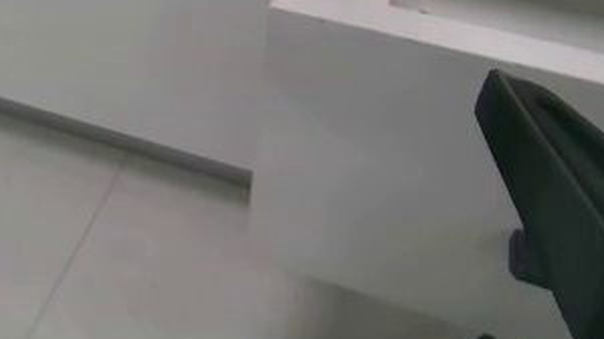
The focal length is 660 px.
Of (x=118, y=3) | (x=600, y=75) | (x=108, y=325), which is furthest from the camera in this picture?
(x=108, y=325)

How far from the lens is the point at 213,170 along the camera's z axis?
31.86 inches

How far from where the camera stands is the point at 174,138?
687 mm

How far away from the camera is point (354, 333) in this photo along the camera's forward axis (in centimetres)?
73.3

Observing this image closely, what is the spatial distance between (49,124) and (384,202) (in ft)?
1.978

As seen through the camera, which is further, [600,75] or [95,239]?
[95,239]

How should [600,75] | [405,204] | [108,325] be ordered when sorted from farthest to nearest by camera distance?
[108,325], [405,204], [600,75]

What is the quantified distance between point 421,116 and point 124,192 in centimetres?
55.6

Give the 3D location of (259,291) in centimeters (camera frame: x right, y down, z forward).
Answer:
(-5.1, 13.0, 73.9)

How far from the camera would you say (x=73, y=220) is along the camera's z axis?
0.762 meters

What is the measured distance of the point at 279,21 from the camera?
282 millimetres

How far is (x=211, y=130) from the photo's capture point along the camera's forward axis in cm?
66.4

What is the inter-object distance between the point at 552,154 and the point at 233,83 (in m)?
0.506

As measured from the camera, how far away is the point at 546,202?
0.388 ft

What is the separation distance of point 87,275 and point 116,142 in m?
0.180

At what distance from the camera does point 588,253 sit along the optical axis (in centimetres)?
10.6

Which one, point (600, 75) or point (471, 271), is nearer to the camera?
point (600, 75)

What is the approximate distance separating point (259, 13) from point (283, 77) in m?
0.249

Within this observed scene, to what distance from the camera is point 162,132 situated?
0.686 meters

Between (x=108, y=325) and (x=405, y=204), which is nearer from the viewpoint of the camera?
(x=405, y=204)

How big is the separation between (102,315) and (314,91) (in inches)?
19.31

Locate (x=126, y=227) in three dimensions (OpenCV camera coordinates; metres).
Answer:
(-0.208, 0.066, 0.765)

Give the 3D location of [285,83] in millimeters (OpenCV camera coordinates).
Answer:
(-10, -40, 309)
